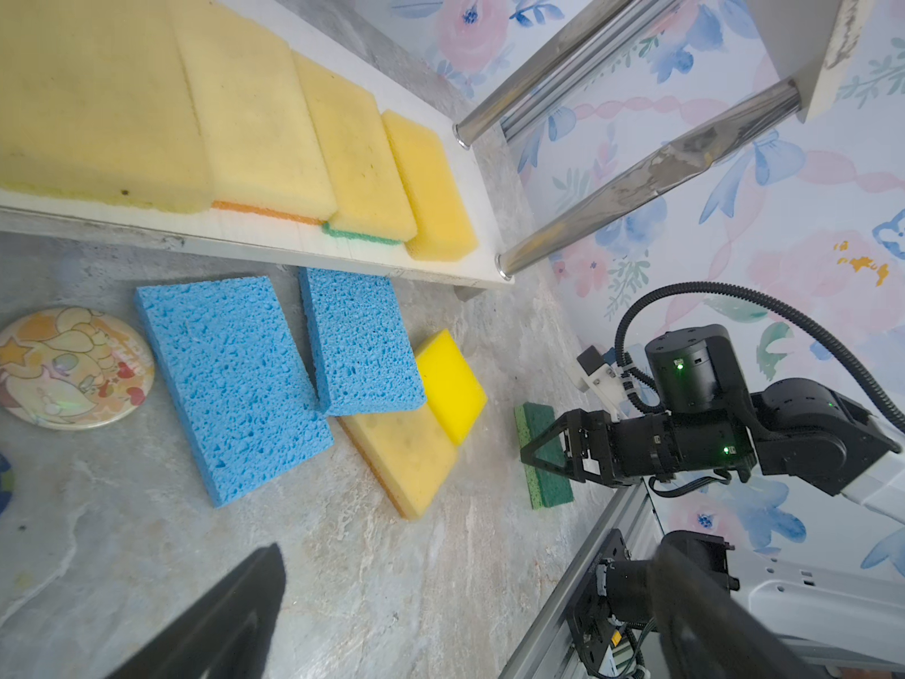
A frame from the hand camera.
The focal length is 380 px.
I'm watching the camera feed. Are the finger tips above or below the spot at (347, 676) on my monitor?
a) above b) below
a) above
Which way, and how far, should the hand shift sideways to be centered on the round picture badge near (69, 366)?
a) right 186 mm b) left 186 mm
b) left 186 mm
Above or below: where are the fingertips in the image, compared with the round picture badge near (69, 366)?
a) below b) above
a) below
